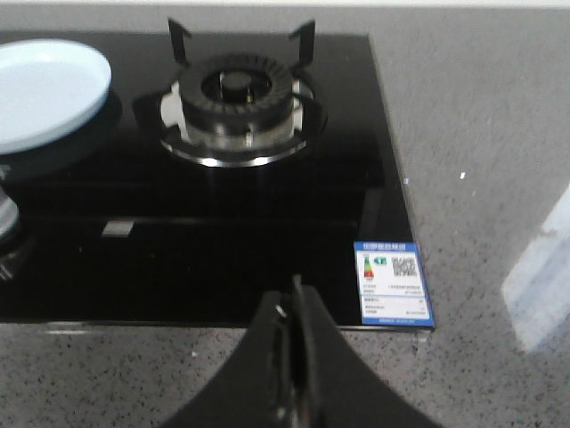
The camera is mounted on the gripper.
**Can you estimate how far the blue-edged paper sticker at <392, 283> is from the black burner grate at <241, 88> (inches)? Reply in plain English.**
My estimate is 8.9 inches.

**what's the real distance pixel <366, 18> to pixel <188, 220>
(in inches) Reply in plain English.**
Roughly 16.4 inches in a straight line.

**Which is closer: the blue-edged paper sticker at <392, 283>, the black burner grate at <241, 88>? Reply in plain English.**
It's the blue-edged paper sticker.

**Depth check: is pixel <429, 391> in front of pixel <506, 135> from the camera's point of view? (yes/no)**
Yes.

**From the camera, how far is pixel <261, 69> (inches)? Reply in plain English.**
It's roughly 17.2 inches from the lens.

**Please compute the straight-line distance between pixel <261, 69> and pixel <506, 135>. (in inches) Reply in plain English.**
My estimate is 9.7 inches.

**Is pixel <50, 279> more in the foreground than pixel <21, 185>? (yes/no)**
Yes.

